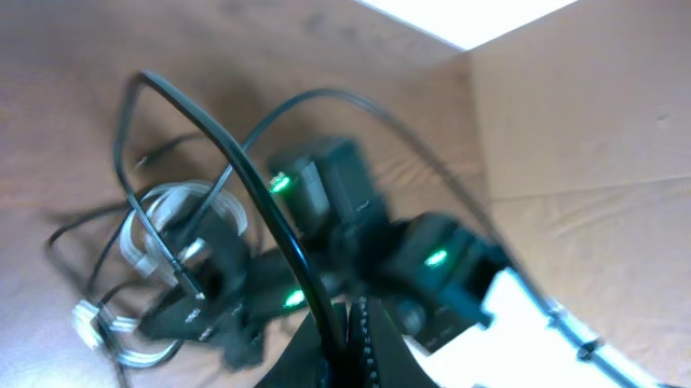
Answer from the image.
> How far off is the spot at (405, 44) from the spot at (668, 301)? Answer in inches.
29.0
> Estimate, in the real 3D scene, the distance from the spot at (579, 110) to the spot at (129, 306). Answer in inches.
35.0
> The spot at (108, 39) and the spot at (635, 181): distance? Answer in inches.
35.8
